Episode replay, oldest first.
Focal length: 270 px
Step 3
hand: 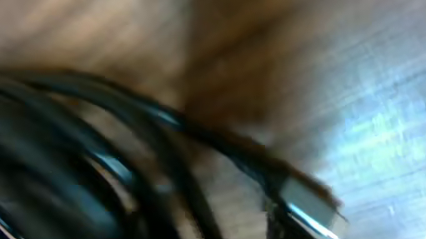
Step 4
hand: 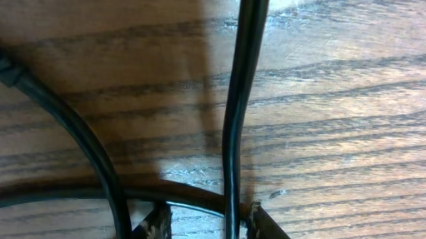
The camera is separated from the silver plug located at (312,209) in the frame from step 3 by 9.2 centimetres.
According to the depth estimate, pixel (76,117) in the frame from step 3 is 9.1 centimetres from the camera.
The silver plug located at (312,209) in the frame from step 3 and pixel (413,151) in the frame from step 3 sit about 3.6 centimetres from each other.
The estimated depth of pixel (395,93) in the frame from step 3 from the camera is 7.2 centimetres.
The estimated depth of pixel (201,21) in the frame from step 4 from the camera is 7.2 centimetres.
